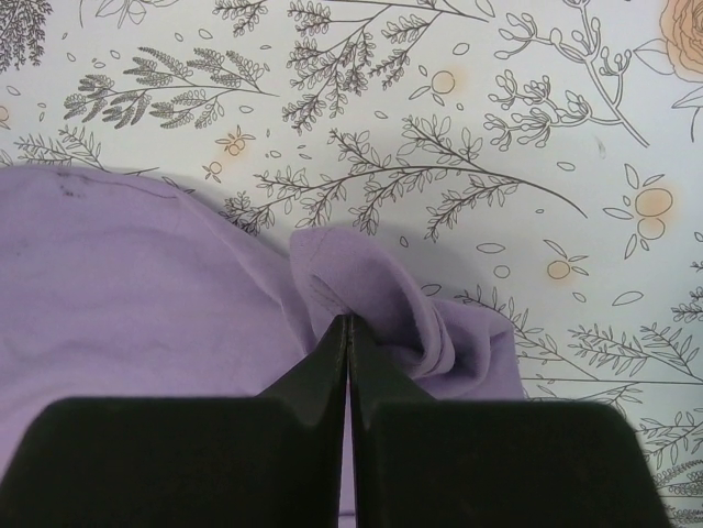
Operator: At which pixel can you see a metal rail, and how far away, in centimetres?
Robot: There isn't a metal rail in this view.
